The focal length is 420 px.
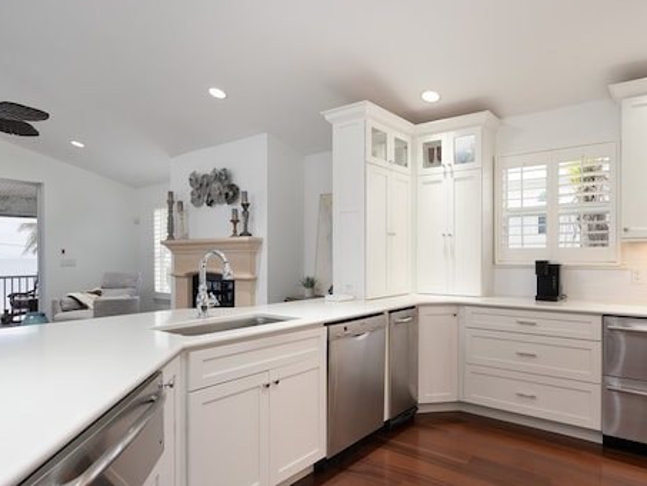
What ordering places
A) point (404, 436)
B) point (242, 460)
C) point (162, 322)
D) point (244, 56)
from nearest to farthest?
point (242, 460) → point (162, 322) → point (404, 436) → point (244, 56)

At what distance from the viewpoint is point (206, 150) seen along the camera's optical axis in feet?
19.6

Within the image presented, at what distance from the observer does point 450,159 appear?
3618mm

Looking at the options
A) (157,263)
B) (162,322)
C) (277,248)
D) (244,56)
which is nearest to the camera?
(162,322)

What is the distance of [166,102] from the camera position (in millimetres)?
4822

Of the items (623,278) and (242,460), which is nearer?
(242,460)

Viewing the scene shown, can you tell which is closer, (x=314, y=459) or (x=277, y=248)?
(x=314, y=459)

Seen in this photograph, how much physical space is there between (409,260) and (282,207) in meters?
2.03

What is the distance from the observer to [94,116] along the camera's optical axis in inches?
219

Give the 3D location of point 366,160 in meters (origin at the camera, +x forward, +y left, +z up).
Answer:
(3.35, -0.36, 0.65)

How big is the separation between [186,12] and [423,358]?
10.2 feet

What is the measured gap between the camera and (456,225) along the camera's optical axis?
3566mm

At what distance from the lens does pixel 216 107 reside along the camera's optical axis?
15.5 ft

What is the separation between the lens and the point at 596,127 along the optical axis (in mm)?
3100

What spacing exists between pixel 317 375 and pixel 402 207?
188cm

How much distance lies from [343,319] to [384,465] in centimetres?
92

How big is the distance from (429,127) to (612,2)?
1.65 m

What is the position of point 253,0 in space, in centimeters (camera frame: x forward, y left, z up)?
(293, 44, 159)

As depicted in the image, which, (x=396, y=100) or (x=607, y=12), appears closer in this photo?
(x=607, y=12)

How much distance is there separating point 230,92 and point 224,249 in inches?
76.8

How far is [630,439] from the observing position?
237 cm

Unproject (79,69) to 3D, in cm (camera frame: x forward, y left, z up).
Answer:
(451, 235, 168)

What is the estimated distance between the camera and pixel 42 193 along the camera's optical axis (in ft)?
24.7
